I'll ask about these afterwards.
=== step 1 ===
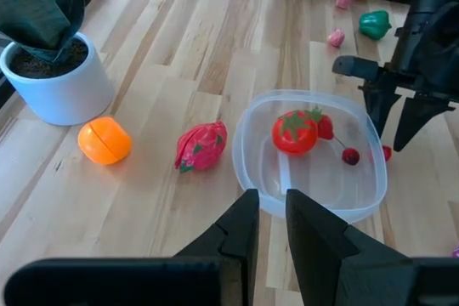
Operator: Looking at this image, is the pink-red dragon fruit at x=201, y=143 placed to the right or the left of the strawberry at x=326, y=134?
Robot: left
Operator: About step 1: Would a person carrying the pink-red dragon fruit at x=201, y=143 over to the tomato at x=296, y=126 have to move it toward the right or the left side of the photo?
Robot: right
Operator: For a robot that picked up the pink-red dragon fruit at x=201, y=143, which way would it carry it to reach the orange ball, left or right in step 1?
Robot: left
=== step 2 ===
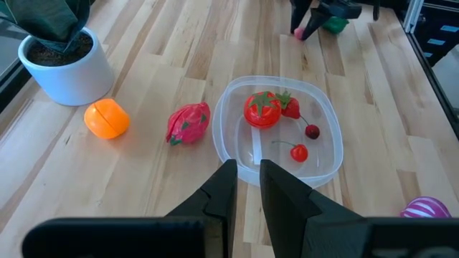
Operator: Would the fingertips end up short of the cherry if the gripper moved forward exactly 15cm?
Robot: Yes
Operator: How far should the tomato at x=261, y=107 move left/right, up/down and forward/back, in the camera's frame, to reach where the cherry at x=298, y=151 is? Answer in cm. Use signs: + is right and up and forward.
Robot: (5.1, -6.3, -0.7)
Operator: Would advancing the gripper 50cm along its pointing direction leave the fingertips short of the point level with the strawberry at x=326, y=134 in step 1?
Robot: No
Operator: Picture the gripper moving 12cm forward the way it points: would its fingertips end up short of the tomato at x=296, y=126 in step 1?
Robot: Yes
